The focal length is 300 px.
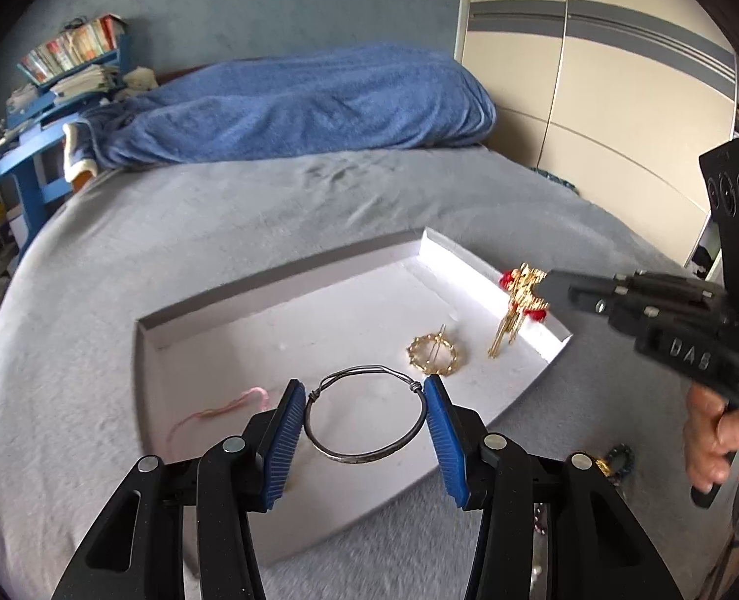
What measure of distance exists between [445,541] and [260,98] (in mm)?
987

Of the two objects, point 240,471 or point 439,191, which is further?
point 439,191

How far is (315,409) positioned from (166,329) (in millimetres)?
135

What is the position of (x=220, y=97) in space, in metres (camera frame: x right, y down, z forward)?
(-0.444, -0.618, 0.686)

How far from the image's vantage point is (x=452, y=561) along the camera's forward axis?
0.113 meters

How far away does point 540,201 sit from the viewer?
0.577 meters

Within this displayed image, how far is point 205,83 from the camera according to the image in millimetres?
739

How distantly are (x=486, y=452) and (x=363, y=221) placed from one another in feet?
1.206

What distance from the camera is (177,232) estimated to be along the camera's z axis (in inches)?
14.14

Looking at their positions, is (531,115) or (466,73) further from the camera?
(531,115)

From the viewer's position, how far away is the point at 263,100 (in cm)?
69.3

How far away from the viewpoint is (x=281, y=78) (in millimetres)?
782

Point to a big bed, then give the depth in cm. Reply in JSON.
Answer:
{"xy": [217, 242], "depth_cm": 34.3}

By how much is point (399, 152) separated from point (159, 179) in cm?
64.1

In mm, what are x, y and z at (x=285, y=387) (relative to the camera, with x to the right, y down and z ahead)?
(-57, 59, 196)

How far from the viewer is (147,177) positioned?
1.869 ft

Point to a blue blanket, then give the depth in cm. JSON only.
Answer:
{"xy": [306, 108], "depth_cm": 72.4}

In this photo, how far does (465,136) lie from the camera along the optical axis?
33.82 inches

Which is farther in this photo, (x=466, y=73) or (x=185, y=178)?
(x=466, y=73)
